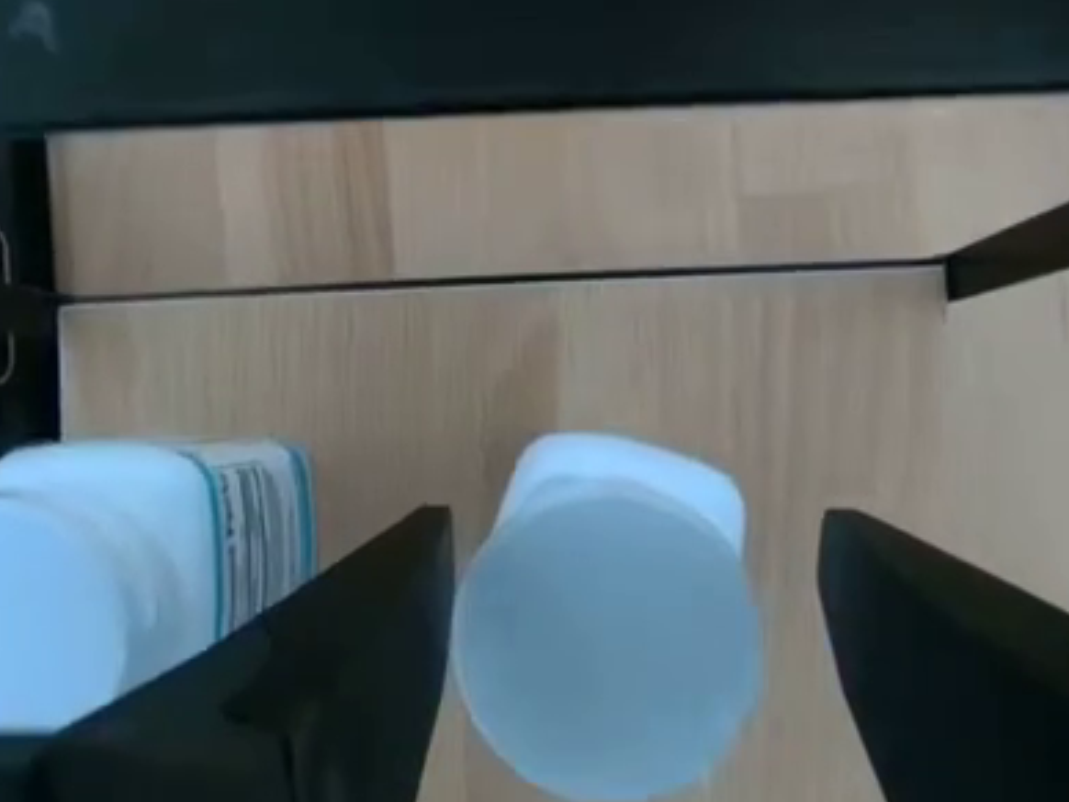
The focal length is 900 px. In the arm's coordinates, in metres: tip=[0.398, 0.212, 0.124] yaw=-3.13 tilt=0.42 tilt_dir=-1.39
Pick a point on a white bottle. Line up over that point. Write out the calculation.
White bottle: at (602, 624)
Spot straight below the gripper: (648, 545)
Gap right in the picture ~ -0.006 m
Gap up in the picture ~ -0.010 m
Picture right, in the arm's axes = (cos(yaw), sin(yaw)) = (cos(-3.13), sin(-3.13)) = (-1.000, -0.012)
Picture up, in the arm's axes = (-sin(yaw), cos(yaw)) = (0.012, -1.000)
Move = gap right * picture right + gap up * picture up = -0.006 * (-1.000, -0.012) + (-0.010) * (0.012, -1.000) = (0.006, 0.010) m
New position = tip + move = (0.398, 0.212) + (0.006, 0.010) = (0.404, 0.222) m
Length of the move = sqrt(0.006**2 + 0.010**2) = 0.012 m
Already lined up (within 0.02 m)? 0.012 < 0.02, so yes
